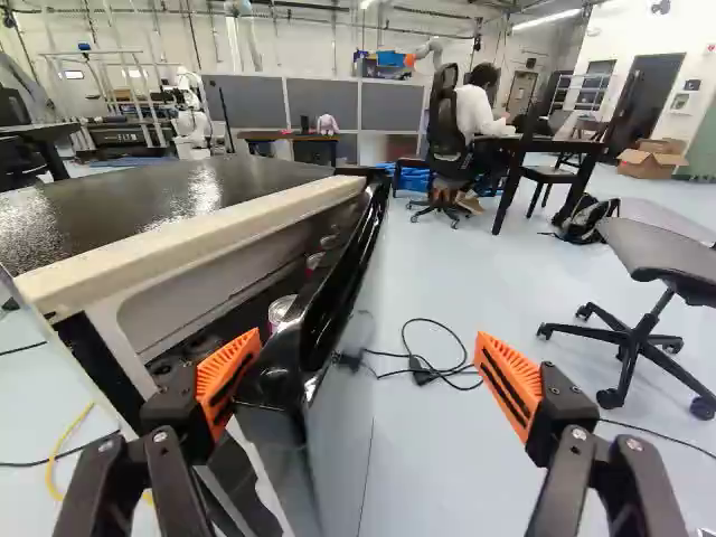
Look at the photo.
What's the distance to the surface at [145, 156] from the camera position, in cm? A rough figure will do.
Answer:
~462 cm
Need depth of the surface at [553, 423] from the camera. Use cm. A rough figure will do.
Answer:
~11 cm
distance from the surface at [552, 56] to the surface at [603, 336], in cm? A rough figure will do.
Answer:
~832 cm
